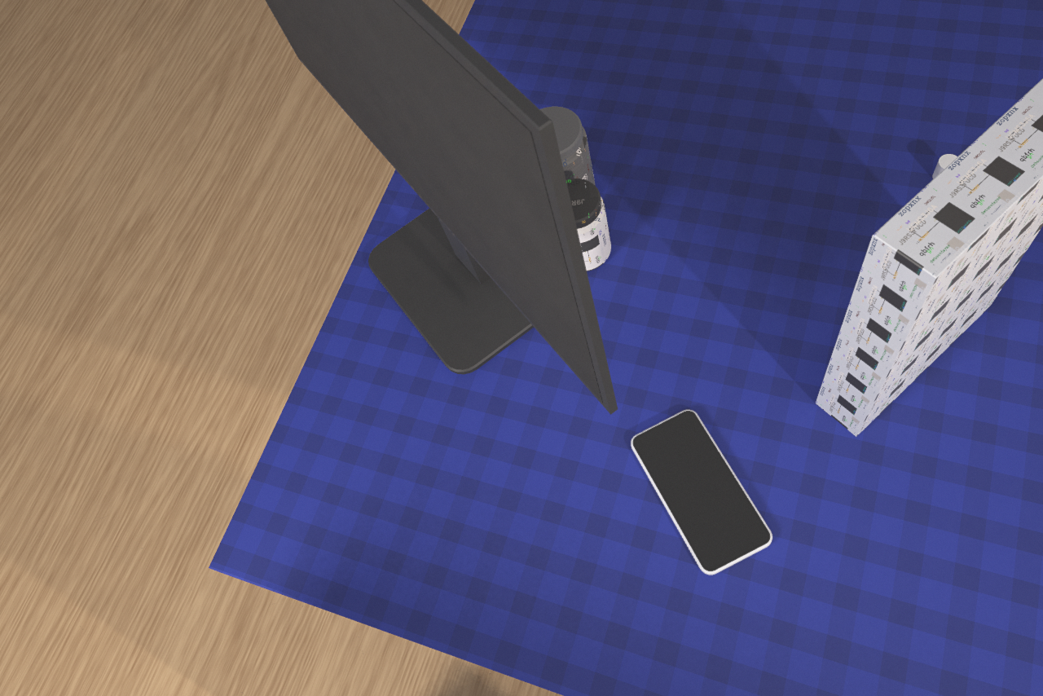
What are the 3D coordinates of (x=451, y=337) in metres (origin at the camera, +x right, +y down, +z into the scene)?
(-0.080, -0.012, 0.936)

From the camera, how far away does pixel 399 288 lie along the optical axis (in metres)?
0.979

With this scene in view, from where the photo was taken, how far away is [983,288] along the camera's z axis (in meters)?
0.723

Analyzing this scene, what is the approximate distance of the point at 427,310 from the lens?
37.69 inches

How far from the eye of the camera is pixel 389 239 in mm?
1014

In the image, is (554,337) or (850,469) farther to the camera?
(850,469)

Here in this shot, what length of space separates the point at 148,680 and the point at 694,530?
4.180 ft

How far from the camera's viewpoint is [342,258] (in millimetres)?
1941

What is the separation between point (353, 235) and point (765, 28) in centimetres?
116.2

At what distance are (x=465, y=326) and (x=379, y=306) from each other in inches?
4.67

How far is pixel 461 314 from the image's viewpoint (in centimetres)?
94.6

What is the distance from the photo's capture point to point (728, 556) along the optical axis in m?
0.776

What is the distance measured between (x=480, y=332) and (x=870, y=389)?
41.5cm

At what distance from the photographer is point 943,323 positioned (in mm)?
700

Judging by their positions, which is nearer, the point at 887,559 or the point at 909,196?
the point at 887,559

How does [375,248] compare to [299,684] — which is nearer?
[375,248]

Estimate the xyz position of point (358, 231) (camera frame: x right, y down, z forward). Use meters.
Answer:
(-0.391, -0.278, 1.967)
